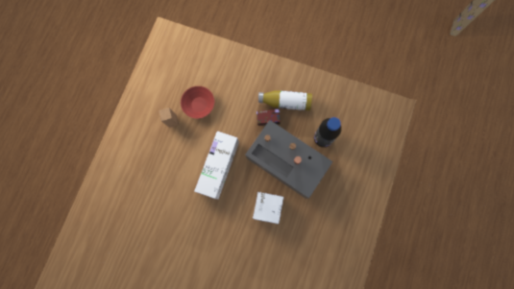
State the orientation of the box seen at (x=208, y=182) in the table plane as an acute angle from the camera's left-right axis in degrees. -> 71
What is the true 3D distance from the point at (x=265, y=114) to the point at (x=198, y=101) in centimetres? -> 20.5
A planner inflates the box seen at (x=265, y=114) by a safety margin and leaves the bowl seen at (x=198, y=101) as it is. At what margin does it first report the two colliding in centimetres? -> 12.2
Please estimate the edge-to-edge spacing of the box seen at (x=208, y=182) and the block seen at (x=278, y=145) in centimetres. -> 3.7
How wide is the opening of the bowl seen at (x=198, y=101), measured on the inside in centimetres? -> 9.4
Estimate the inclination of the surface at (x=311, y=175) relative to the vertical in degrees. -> 90
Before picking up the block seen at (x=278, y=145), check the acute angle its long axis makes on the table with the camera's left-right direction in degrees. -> 35
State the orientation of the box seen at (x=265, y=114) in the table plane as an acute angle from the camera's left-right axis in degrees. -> 4
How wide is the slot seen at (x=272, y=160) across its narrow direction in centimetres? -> 3.3
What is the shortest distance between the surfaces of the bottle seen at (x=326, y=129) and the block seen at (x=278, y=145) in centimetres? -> 3.1
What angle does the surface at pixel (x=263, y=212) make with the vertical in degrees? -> 90
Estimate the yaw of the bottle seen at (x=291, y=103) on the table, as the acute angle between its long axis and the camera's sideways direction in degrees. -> 6
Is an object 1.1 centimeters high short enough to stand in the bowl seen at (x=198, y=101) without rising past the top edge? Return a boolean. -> true
